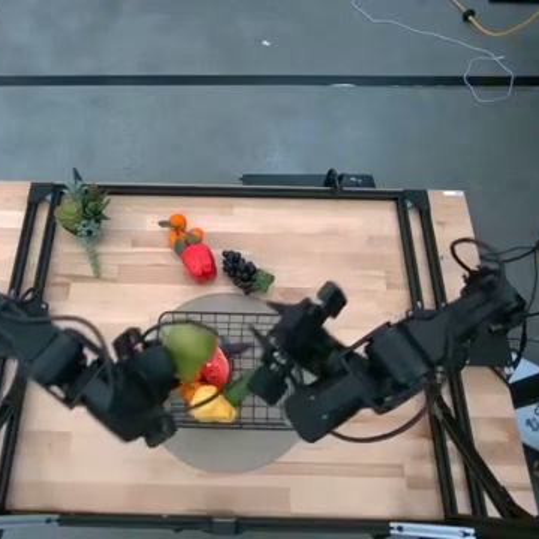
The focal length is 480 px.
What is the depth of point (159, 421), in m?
0.673
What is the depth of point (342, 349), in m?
0.600
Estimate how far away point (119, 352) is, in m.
0.755
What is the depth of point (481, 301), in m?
0.584
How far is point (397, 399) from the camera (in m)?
0.518
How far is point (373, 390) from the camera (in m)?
0.528
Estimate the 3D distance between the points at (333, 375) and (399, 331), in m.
0.090
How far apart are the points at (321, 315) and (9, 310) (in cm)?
41.1
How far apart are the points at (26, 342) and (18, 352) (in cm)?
1.5
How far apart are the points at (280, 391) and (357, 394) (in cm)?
13.0
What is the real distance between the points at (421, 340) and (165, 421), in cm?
35.9
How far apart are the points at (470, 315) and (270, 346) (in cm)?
24.8
